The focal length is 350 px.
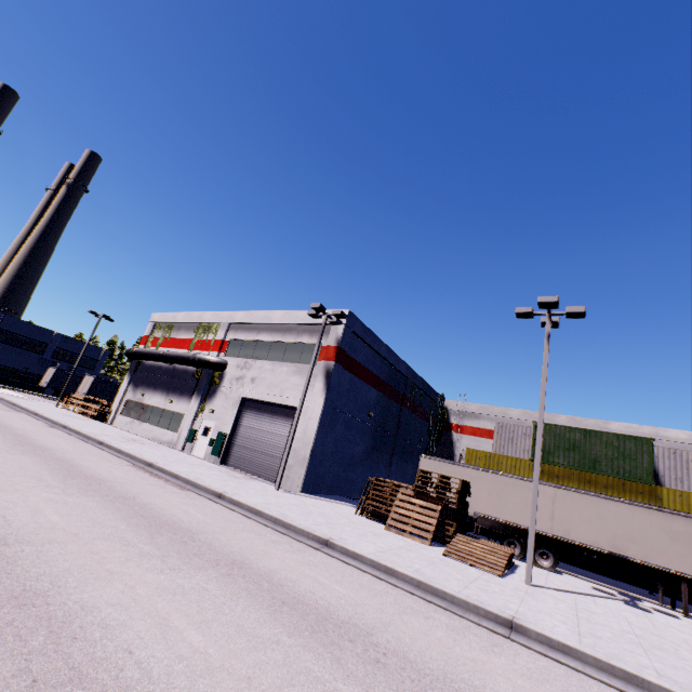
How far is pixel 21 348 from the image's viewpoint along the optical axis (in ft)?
182

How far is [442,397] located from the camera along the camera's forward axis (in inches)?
1500

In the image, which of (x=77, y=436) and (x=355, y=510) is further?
(x=77, y=436)

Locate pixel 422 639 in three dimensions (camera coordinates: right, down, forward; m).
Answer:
(1.37, 5.27, 6.21)

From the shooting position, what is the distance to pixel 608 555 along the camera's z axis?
14.5m

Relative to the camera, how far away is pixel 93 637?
163 inches

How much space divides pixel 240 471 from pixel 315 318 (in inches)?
417

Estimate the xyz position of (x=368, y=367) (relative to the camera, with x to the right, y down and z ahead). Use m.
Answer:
(1.57, 1.49, 24.45)

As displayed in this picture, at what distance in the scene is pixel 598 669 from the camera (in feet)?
21.9

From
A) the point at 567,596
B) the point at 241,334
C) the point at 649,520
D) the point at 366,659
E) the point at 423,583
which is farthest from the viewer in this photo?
the point at 241,334

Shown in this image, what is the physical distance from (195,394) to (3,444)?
1326 centimetres

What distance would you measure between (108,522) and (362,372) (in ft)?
57.1

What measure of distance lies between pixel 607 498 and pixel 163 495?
798 inches

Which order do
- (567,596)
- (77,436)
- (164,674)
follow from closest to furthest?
(164,674) < (567,596) < (77,436)

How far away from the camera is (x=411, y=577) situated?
29.1ft

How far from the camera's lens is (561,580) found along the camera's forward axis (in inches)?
531

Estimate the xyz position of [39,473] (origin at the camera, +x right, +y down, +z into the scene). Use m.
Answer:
(-9.27, 3.84, 10.46)

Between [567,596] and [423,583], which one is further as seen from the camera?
[567,596]

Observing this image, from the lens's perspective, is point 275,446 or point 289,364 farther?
point 289,364

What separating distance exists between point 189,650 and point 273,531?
21.9 feet

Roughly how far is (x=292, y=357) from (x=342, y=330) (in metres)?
4.11

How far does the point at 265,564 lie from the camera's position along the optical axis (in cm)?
782

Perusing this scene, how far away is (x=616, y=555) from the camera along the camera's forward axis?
14023mm
